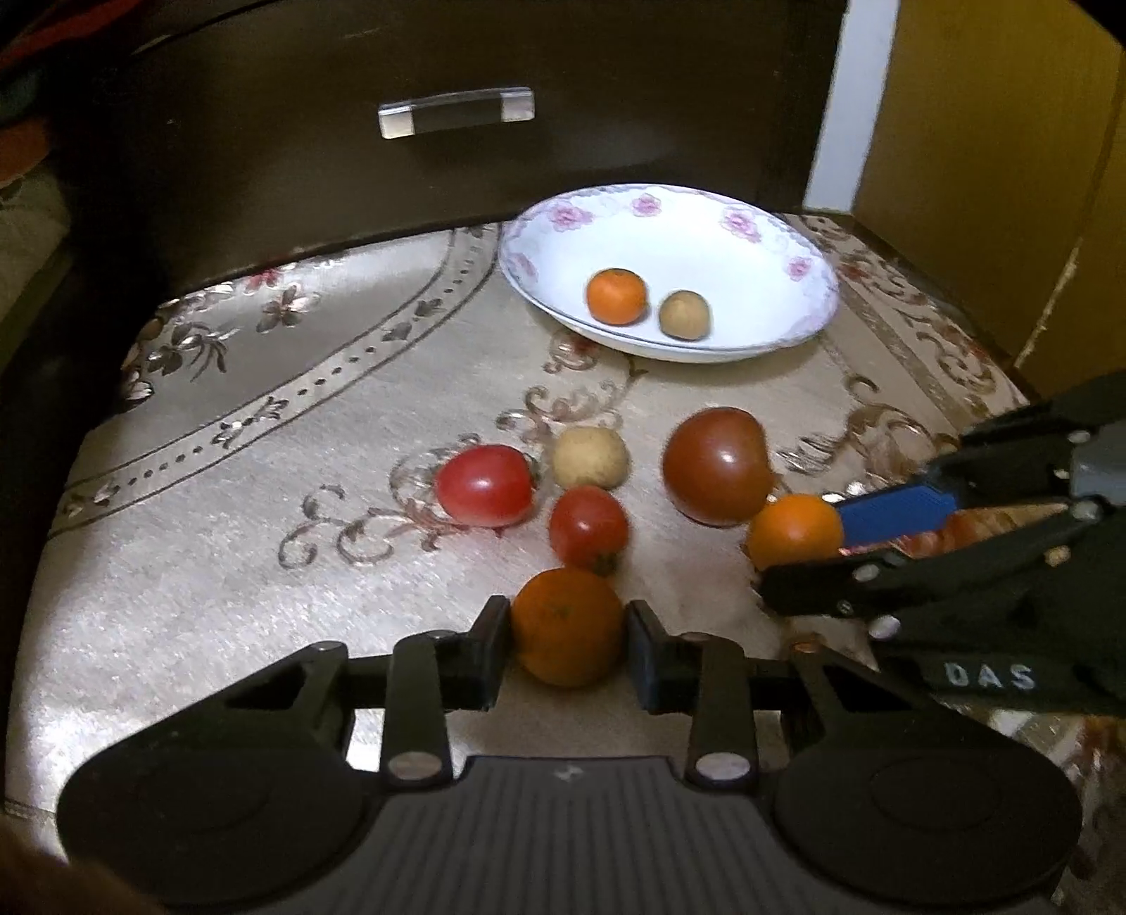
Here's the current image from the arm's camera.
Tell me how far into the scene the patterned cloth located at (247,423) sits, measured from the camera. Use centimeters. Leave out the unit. 21.8
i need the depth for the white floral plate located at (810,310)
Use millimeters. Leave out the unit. 234
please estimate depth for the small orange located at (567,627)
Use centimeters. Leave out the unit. 13.5
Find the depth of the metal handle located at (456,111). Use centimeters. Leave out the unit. 23.7
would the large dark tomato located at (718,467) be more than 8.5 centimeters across nope
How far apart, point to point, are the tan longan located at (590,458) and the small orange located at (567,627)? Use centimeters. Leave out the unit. 6.9
